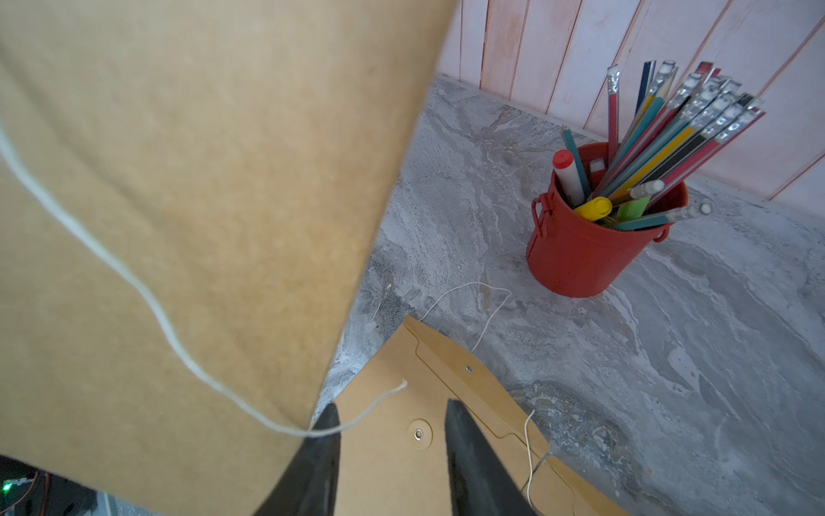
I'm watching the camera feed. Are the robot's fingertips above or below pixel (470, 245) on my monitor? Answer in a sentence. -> The robot's fingertips appear below pixel (470, 245) in the picture.
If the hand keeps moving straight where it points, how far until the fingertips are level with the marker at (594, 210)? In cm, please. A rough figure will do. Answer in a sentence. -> The along-axis distance from the fingertips to the marker at (594, 210) works out to 15 centimeters.
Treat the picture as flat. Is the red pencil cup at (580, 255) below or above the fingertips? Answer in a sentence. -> The red pencil cup at (580, 255) appears above the fingertips in the picture.
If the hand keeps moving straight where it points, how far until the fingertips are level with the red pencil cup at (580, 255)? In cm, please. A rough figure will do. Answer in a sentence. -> The along-axis distance from the fingertips to the red pencil cup at (580, 255) works out to 17 centimeters.
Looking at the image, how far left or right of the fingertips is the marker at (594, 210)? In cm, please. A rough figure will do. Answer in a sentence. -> The horizontal offset in the image from the tool tip to the marker at (594, 210) is 15 centimeters to the right.
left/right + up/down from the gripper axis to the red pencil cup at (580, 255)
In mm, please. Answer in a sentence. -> The gripper should go 166 millimeters to the right and 29 millimeters down.
